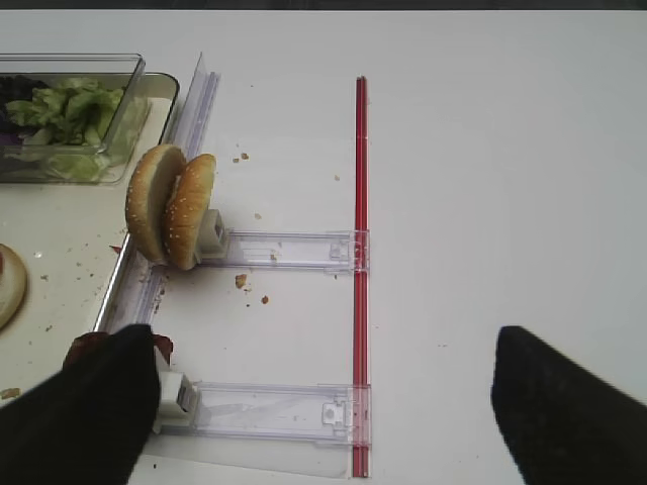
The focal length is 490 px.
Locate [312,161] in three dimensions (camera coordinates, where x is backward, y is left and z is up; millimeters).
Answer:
(-453, 12, 61)

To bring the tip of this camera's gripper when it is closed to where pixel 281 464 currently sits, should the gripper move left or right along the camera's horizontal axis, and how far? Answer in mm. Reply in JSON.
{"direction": "left", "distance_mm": 28}

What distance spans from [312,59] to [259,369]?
0.35 m

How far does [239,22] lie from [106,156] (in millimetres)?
255

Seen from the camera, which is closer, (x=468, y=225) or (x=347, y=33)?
(x=468, y=225)

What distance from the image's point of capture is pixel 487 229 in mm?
402

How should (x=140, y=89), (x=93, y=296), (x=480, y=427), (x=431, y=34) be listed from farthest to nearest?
(x=431, y=34) > (x=140, y=89) > (x=93, y=296) > (x=480, y=427)

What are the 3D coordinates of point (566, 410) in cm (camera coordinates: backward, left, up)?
(-8.8, -4.2, -3.2)

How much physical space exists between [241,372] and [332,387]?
6.4 centimetres

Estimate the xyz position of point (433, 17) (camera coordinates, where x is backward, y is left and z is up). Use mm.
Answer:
(-582, -125, 246)

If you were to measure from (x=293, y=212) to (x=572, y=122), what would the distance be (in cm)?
28.2

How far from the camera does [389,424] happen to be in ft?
1.05

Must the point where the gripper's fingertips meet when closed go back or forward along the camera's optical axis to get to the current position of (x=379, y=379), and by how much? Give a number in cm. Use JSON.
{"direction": "forward", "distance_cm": 21.7}

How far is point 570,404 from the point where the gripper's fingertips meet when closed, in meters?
0.05

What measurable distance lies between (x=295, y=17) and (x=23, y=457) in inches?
23.12

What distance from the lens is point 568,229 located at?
1.315 feet

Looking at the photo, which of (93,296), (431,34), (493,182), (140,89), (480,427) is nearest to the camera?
(480,427)

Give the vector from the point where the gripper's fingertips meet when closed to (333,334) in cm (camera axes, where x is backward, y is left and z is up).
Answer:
(-23.7, -0.5, -4.5)

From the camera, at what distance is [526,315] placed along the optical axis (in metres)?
0.36

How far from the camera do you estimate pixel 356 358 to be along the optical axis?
345 millimetres

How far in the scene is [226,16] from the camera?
1.951 ft

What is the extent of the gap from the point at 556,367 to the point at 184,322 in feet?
1.02

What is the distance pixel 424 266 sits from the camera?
384 millimetres

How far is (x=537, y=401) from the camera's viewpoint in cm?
9.8

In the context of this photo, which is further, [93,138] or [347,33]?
[347,33]

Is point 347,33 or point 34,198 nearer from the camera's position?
point 34,198

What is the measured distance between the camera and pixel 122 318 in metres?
0.37
